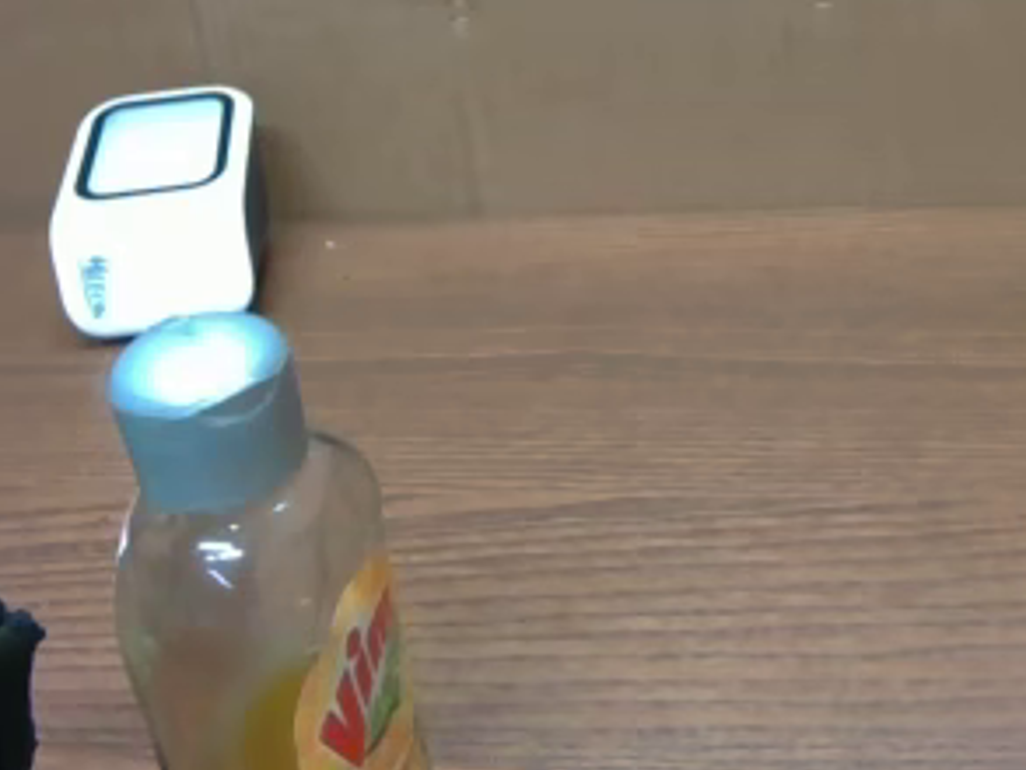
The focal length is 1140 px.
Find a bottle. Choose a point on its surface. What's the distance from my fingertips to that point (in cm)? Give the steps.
Where the fingertips would meet: pixel (624, 660), depth: about 9.5 cm
Bottle: pixel (260, 631), depth: about 20.2 cm
Forward = object depth - fingertip depth = 20.2 - 9.5 = 10.7 cm
Right of the fingertips: about -6.5 cm
Down from the fingertips: about 3.5 cm
Distance = sqrt(forward^2 + right^2 + down^2) = sqrt(10.7^2 + (-6.5)^2 + 3.5^2) = 13.0 cm
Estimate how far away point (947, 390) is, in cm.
46.2
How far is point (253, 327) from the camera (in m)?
0.205
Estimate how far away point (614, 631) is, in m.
0.354
